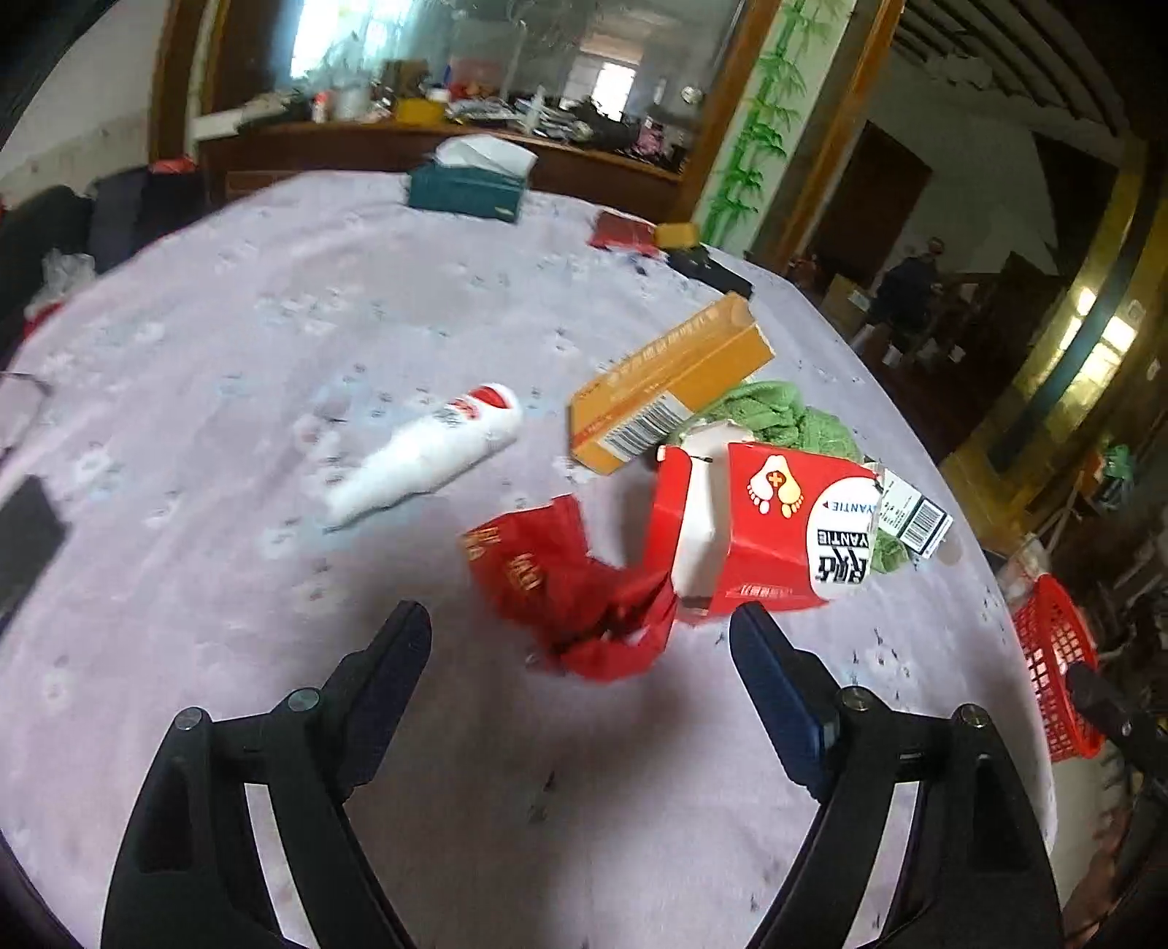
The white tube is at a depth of 177 mm.
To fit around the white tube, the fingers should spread 31 mm.
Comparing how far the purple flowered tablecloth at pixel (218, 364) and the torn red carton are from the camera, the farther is the purple flowered tablecloth.
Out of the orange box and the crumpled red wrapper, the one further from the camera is the orange box.
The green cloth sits 210 mm from the camera.
